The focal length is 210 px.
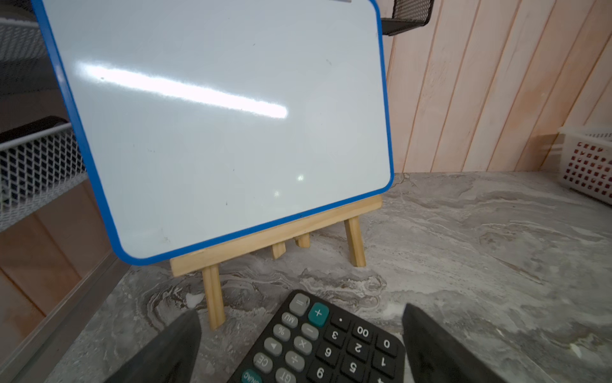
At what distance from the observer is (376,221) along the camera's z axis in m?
0.35

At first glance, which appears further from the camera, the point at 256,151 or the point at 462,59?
the point at 462,59

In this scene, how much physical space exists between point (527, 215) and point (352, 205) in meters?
0.35

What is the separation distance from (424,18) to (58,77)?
35.8 cm

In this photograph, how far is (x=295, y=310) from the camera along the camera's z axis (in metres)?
0.21

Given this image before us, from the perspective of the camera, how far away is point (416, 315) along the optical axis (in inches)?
3.31

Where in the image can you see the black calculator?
[331, 344]

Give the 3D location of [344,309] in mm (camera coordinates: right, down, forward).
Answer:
(47, 113, 229)

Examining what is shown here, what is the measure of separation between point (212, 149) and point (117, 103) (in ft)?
0.24

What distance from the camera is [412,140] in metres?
0.48

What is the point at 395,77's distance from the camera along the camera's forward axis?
420 mm

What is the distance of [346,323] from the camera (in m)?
0.20

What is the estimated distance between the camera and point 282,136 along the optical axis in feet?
0.70

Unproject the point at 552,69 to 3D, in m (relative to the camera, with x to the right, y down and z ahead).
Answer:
(0.499, -0.234, 0.423)

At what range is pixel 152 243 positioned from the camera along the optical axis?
0.585ft

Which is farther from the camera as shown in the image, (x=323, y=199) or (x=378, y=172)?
(x=378, y=172)

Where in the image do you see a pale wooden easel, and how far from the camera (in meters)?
[274,239], 0.203 meters

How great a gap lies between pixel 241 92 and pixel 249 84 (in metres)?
0.01

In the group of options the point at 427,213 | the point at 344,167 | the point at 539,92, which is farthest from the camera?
the point at 539,92
